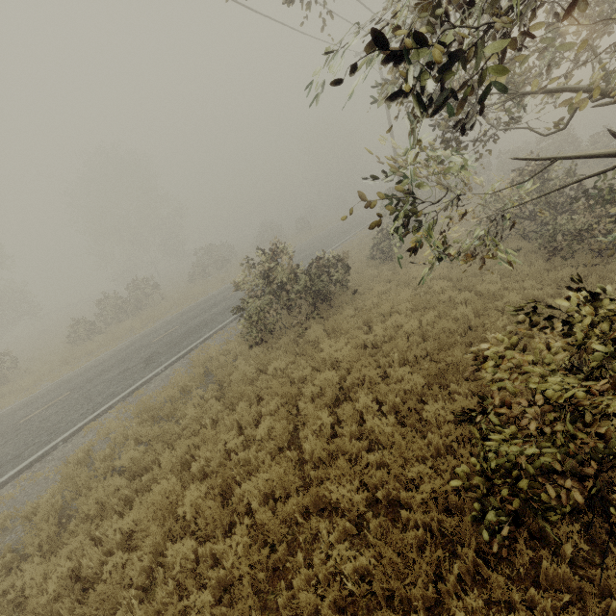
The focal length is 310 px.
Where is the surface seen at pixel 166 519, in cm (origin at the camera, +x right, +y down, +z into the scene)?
(-250, 374, 546)

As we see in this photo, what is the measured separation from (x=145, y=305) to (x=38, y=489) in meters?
21.3

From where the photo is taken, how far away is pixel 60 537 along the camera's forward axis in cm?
637

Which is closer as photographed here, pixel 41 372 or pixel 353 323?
pixel 353 323

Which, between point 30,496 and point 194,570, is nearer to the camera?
point 194,570

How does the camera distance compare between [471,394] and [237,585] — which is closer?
[237,585]

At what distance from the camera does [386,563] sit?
3.62 m

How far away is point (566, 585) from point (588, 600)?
0.60ft

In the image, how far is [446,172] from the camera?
4371mm

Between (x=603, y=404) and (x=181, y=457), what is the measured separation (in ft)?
25.4

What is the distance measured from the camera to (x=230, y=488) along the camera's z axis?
232 inches

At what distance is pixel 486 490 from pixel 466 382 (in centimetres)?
321

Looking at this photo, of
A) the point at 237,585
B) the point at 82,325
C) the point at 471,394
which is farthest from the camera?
the point at 82,325

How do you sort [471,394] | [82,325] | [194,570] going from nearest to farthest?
[194,570] → [471,394] → [82,325]

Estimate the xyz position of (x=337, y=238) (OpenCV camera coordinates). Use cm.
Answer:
(283, -673, 2970)

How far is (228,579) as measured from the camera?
4.51 metres

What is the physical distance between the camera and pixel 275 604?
4.14m

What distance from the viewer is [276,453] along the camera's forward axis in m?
6.66

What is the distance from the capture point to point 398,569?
12.5ft

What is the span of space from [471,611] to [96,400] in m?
12.5
